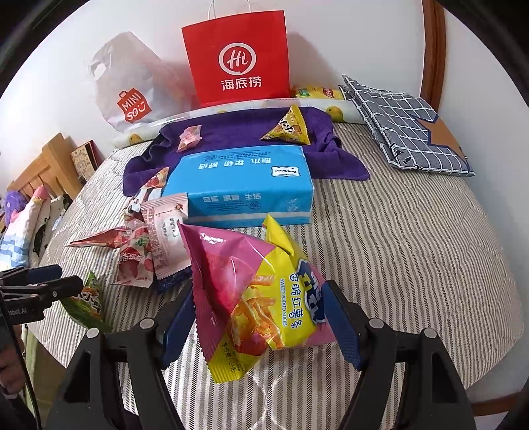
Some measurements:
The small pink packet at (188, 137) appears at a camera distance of 35 cm.
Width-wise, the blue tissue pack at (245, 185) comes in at 9 cm.
